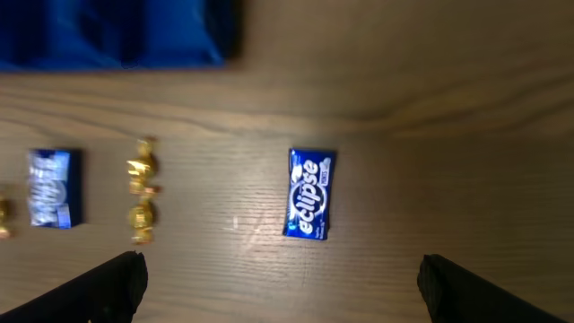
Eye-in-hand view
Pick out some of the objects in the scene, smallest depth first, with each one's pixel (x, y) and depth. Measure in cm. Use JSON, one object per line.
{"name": "blue eclipse mint packet", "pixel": [310, 171], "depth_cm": 24.8}
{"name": "blue container", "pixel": [36, 35], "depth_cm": 27.2}
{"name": "blue eclipse mint packet", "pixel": [55, 198], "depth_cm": 27.7}

